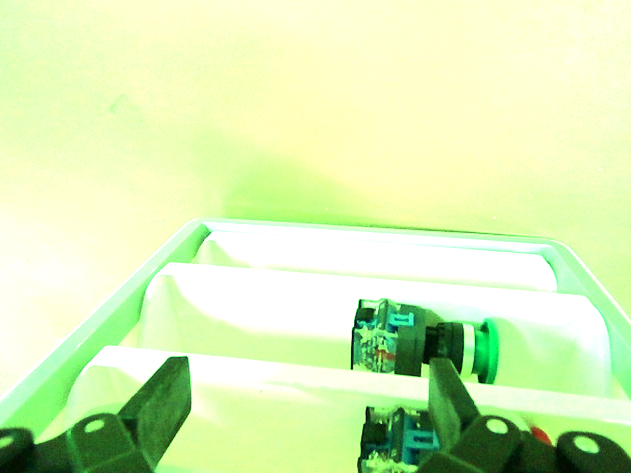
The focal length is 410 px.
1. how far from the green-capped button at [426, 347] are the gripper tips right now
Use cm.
approximately 7.7 centimeters
